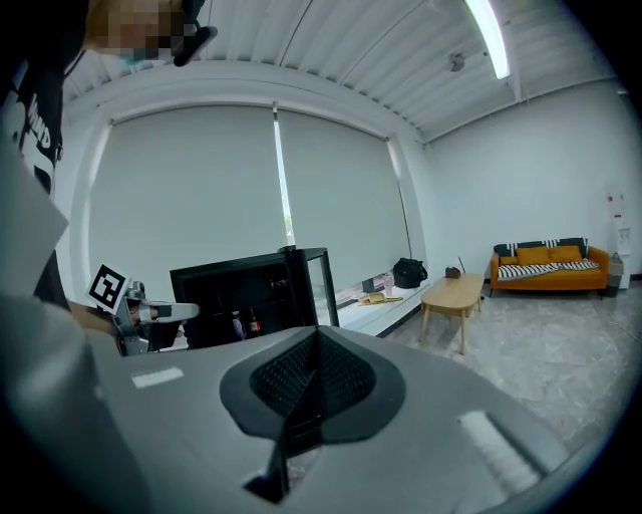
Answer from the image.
camera distance: the point at (x=212, y=272) less than the point at (x=420, y=176)?
a) Yes
b) No
Answer: a
For this image, determine the depth of the point at (x=209, y=198).
a) 37.9in
b) 68.6in
c) 20.9in
d) 124.3in
Answer: a
What distance separates the soda bottle seen at (x=253, y=324) from the camera?
a) 24.8in
b) 34.9in
c) 69.3in
d) 49.2in
Answer: a
Quick one: depth of the point at (x=254, y=242)?
a) 44.1in
b) 12.8in
c) 23.7in
d) 81.7in
Answer: a
Which one's further back, the point at (x=430, y=303) or the point at (x=340, y=211)?
a) the point at (x=430, y=303)
b) the point at (x=340, y=211)
Answer: b
